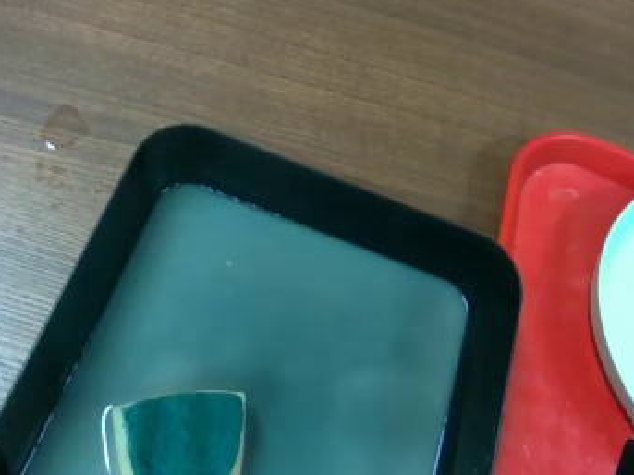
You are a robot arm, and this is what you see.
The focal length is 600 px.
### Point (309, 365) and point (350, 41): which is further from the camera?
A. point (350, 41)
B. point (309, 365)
A

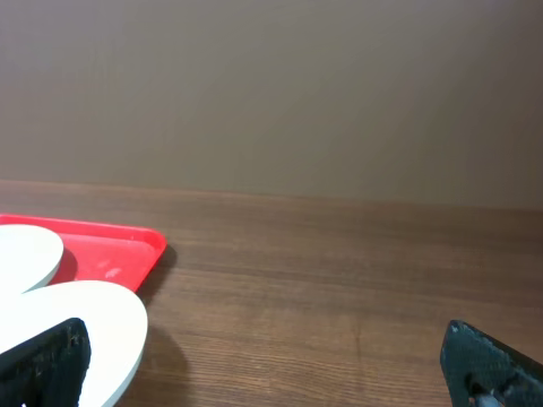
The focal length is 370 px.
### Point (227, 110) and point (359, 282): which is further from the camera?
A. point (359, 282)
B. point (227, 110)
B

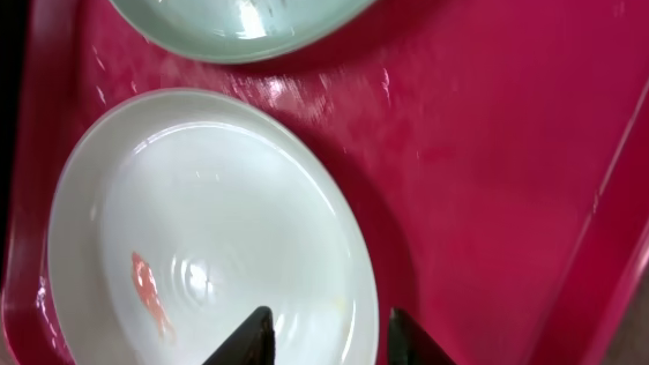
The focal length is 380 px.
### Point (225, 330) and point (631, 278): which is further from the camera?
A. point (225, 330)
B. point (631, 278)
A

